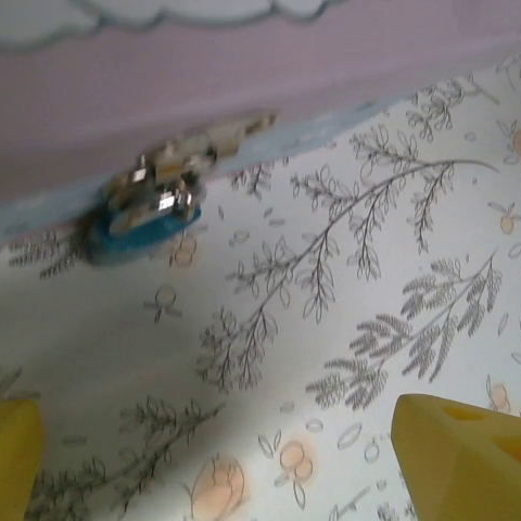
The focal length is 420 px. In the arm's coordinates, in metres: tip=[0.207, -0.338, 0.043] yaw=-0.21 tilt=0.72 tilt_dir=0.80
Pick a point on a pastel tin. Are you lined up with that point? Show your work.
Pastel tin: at (185, 65)
Spot straight below the gripper: (177, 396)
Gap right in the picture ≈ -0.025 m
Gap up in the picture ≈ 0.049 m
Picture right, in the arm's axes = (cos(yaw), sin(yaw)) = (cos(-0.21), sin(-0.21)) = (0.978, -0.208)
Picture up, in the arm's axes = (-sin(yaw), cos(yaw)) = (0.208, 0.978)
Move = gap right · picture right + gap up · picture up = -0.025 · (0.978, -0.208) + 0.049 · (0.208, 0.978) = (-0.014, 0.053) m
New position = tip + move = (0.207, -0.338) + (-0.014, 0.053) = (0.193, -0.285) m
Length of the move = √((-0.014)² + 0.053²) = 0.055 m
Lined up (within 0.02 m)? 0.055 ≥ 0.02, so no
